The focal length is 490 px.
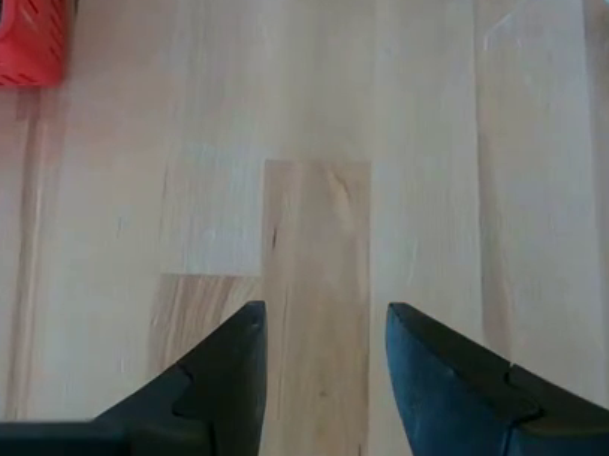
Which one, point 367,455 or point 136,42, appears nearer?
point 367,455

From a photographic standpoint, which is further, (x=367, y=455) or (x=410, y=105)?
(x=410, y=105)

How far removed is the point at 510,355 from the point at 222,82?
0.526ft

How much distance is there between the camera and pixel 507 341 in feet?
0.62

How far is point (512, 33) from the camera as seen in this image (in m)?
0.21

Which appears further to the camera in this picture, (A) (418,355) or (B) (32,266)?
(B) (32,266)

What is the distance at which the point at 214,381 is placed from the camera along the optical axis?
67 millimetres

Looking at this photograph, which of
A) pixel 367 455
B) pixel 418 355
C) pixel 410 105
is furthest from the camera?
pixel 410 105

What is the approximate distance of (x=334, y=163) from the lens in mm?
200

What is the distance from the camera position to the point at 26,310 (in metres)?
0.19

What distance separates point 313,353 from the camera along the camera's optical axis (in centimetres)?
18.8

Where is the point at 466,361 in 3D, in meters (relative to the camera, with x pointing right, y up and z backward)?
(0.025, -0.021, -0.077)

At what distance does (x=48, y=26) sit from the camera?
0.619ft

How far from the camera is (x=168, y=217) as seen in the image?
0.647 ft

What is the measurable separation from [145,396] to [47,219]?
0.532 feet

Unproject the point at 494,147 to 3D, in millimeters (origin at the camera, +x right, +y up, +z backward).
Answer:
(77, 33, -201)

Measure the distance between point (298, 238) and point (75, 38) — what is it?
0.13 metres

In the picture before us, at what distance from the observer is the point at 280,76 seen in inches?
8.14

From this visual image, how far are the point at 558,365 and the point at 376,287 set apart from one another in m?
0.07

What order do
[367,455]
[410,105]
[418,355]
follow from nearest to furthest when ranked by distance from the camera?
[418,355]
[367,455]
[410,105]

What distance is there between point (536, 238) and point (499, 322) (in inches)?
1.44

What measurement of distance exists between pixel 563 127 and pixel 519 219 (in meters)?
0.04

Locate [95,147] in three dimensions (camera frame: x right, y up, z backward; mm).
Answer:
(-89, 34, -202)
